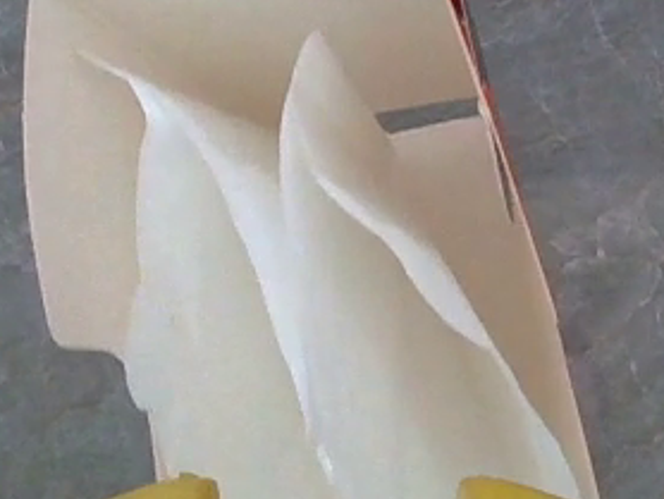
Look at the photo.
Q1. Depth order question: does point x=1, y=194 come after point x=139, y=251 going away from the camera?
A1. Yes.

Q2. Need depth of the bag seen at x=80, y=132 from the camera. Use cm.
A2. 12.1 centimetres.

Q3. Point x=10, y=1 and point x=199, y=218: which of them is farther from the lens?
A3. Point x=10, y=1.

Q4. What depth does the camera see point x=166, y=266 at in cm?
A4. 12.4 centimetres.

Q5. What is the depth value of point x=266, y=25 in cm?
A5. 12.5 centimetres.

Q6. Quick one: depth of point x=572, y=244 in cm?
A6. 23.4 centimetres.

